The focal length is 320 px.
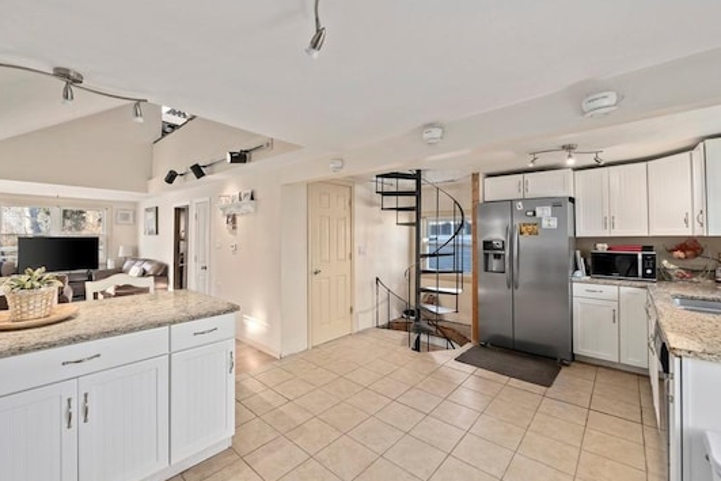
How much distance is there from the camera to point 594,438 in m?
2.27

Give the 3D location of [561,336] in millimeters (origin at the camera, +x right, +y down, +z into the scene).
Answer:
(2154, 1043, 3556)

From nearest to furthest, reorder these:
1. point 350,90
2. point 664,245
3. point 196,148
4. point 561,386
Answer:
point 350,90, point 561,386, point 664,245, point 196,148

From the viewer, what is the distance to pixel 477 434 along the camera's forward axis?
2279 mm

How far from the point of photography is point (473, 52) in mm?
1569

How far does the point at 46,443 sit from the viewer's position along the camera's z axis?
4.33 ft

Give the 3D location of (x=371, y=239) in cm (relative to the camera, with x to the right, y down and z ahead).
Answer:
(14, 0, 484)

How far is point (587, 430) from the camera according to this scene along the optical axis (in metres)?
2.36

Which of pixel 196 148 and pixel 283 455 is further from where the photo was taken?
pixel 196 148

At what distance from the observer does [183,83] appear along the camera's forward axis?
1.77m

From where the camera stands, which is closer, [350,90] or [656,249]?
[350,90]

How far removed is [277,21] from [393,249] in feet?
13.8

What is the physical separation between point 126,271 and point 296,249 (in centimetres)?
479

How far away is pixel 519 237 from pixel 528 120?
1.94 m

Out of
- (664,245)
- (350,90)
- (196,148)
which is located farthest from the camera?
(196,148)

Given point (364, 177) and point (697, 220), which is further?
point (364, 177)

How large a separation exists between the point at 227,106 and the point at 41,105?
2362 millimetres

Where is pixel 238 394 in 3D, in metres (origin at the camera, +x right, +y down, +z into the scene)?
(-1.11, 1.39, 2.75)

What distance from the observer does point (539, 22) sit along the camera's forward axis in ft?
4.47

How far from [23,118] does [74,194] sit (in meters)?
3.58

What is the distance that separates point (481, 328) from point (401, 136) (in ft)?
8.62

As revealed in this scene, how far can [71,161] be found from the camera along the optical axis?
5.26 meters

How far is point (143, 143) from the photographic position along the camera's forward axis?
20.1 ft
